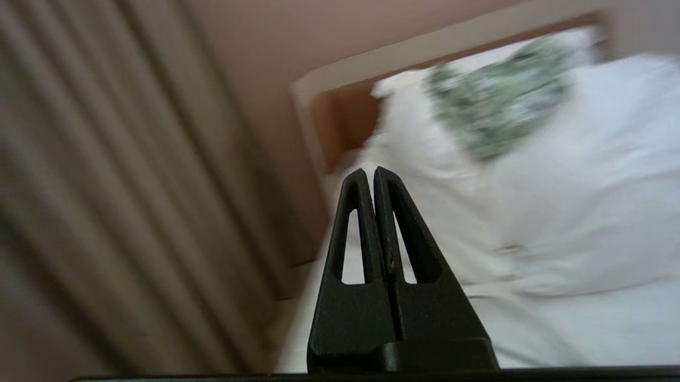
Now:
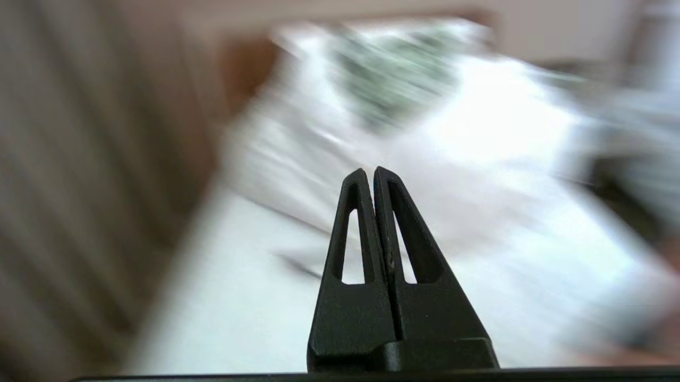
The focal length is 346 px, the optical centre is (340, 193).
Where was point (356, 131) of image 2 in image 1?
[457, 159]
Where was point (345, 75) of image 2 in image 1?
[438, 107]
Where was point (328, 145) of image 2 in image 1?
[430, 180]
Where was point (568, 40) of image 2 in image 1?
out of view
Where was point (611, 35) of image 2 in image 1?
out of view
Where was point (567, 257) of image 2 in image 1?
out of view
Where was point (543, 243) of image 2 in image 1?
out of view
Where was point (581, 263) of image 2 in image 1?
out of view
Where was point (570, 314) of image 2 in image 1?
out of view
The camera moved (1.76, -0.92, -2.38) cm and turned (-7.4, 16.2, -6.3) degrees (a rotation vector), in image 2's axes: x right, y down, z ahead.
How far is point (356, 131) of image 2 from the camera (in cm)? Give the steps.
Same point in image 1: (457, 159)
Lens distortion: small
With the camera's turn undone = (457, 159) rotated by (7.4, -16.2, 6.3) degrees = (362, 123)
Disparity in y = 123 - 131 = -8 px, too small to triangulate
Estimated depth ~ 89.3 cm
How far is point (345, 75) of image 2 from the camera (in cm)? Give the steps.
Same point in image 1: (438, 107)
Lens distortion: small
With the camera's turn undone = (438, 107) rotated by (7.4, -16.2, 6.3) degrees = (351, 68)
Disparity in y = 68 - 75 = -7 px, too small to triangulate
Estimated depth ~ 91.3 cm
